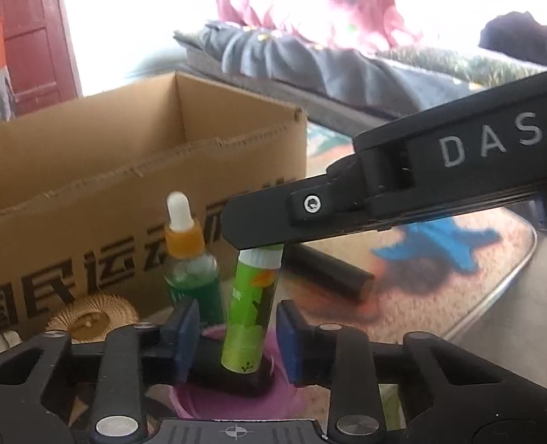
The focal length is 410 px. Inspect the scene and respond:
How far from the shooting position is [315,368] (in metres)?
0.10

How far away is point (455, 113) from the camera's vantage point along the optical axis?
0.07 metres

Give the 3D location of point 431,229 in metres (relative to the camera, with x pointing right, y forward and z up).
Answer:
(0.138, 0.337, -0.007)

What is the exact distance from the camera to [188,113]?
0.42m

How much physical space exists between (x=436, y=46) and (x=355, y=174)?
1.949 ft

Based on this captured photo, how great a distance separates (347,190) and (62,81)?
2133mm

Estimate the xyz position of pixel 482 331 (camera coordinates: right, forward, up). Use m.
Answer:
(0.143, 0.244, -0.074)

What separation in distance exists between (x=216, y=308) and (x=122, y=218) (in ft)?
0.25

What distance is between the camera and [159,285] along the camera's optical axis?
0.844ft

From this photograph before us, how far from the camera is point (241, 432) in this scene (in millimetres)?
61

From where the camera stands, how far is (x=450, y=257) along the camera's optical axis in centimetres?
30.4

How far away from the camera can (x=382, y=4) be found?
82.3cm

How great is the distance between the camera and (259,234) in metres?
0.12

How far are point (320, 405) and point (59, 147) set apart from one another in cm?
33.8

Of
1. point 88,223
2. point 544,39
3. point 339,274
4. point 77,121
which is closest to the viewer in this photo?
point 88,223

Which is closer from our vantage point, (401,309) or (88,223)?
(88,223)

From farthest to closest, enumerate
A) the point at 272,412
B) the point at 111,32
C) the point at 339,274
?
the point at 111,32
the point at 339,274
the point at 272,412

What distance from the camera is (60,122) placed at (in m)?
0.36

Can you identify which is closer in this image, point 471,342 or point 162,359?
point 162,359

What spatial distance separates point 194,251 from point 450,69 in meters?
0.48

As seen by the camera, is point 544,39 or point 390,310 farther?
point 544,39

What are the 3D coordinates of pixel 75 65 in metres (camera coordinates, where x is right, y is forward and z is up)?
(-0.991, 1.785, 0.797)

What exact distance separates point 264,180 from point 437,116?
204mm
